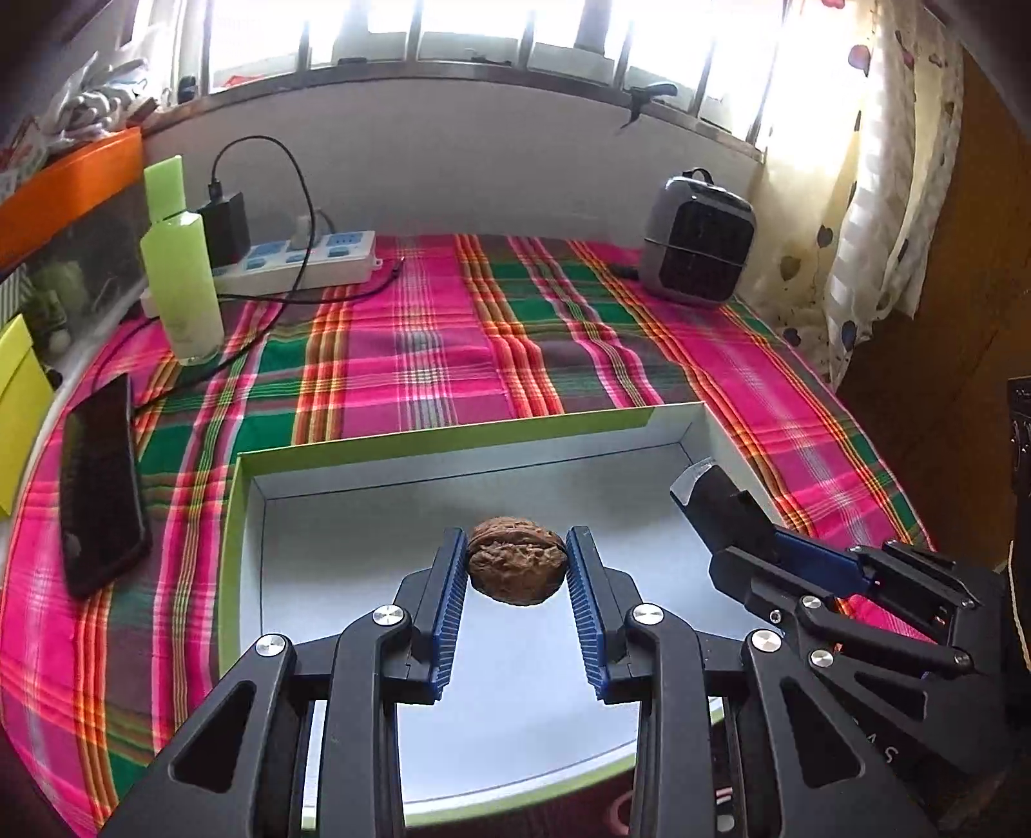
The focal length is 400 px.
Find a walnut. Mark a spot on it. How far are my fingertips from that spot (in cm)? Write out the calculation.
Where the fingertips would meet: at (514, 541), depth ≈ 13.1 cm
Walnut: at (516, 559), depth ≈ 10.5 cm
Ahead = object depth - fingertip depth = 10.5 - 13.1 = -2.6 cm
Right of the fingertips ≈ 0.1 cm
Down from the fingertips ≈ -0.2 cm
Total distance = √(ahead² + right² + down²) = √((-2.6)² + 0.1² + (-0.2)²) = 2.6 cm
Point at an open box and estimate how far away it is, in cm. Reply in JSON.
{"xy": [361, 510], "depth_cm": 17.1}
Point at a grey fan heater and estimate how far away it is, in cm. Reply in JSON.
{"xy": [700, 242], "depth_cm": 32.2}
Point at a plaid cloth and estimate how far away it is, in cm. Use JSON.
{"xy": [452, 336], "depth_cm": 27.2}
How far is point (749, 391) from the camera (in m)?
0.29
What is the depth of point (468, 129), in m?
0.38
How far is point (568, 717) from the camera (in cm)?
12.4
